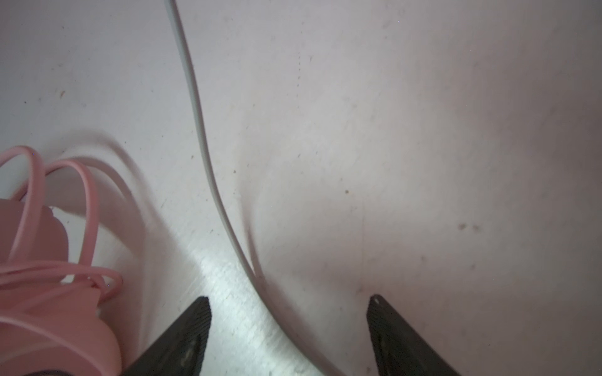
point column 281, row 186 camera distance ... 126 millimeters
nearer the camera, point column 71, row 337 or point column 413, row 337 ... point column 413, row 337
farther target (point column 170, row 65, point column 261, row 186) ... point column 170, row 65
shallower of point column 200, row 228 and point column 407, row 309 ... point column 407, row 309
